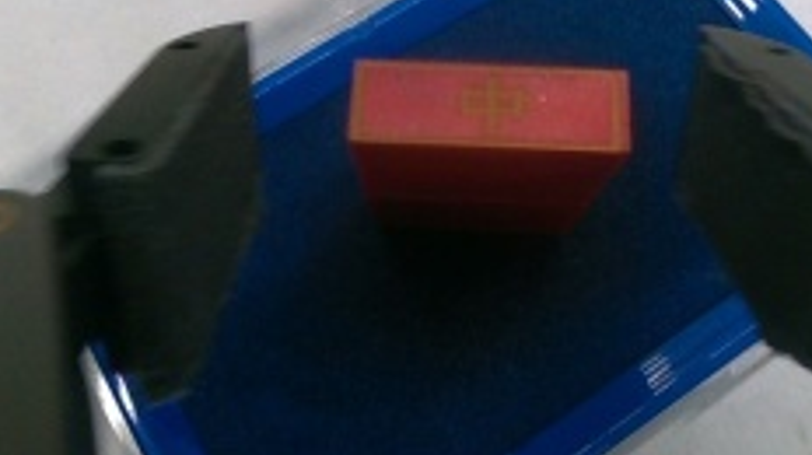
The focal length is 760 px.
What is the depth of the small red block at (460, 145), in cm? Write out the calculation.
Physical size ≈ 3.4 cm
Opposite edges: (350, 140), (627, 153)
Size in the image = √((627 - 350)² + (153 - 140)²) = 277 px
Depth = focal length × physical size / size in the image = 760 × 3.4 / 277 = 9.3 cm
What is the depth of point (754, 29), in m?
0.138
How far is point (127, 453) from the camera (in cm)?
12.9
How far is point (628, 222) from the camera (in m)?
0.127
